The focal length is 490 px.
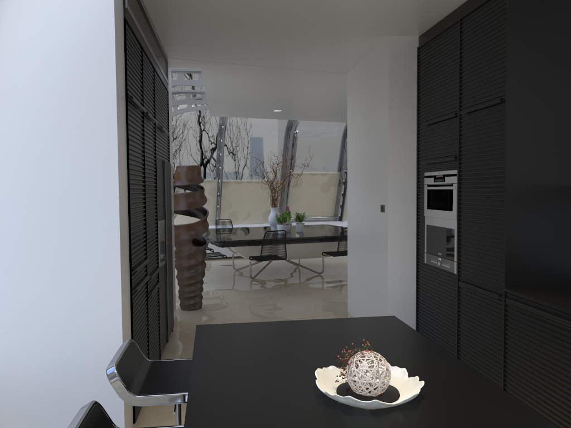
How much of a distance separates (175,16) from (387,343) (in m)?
3.11

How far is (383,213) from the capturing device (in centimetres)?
468

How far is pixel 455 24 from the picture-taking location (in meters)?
3.84

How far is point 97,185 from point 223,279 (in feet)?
19.0

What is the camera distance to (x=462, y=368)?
1.80 m

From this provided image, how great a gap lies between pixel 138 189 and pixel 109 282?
31.7 inches

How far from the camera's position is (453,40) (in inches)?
152

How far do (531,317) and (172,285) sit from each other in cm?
352

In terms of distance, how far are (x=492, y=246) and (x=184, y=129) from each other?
26.4ft

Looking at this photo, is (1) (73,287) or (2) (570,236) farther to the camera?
(2) (570,236)

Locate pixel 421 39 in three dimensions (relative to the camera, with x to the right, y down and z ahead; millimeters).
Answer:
(1227, -1574, 4452)

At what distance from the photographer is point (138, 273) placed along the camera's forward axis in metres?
3.35

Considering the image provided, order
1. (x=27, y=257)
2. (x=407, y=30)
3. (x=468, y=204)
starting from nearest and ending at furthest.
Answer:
(x=27, y=257) → (x=468, y=204) → (x=407, y=30)

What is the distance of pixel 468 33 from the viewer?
143 inches

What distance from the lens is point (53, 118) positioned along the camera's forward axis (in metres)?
2.71

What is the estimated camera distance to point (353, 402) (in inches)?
56.7

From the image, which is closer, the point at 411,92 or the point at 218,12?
the point at 218,12

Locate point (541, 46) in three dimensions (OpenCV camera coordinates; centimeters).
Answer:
(164, -108, 318)

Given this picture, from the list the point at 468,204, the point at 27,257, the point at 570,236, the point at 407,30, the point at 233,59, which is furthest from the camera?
the point at 233,59

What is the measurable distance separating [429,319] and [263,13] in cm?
294

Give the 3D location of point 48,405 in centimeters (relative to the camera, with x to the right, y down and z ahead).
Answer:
(-133, 108, 278)

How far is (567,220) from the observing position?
326cm

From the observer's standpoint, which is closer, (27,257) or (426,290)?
(27,257)
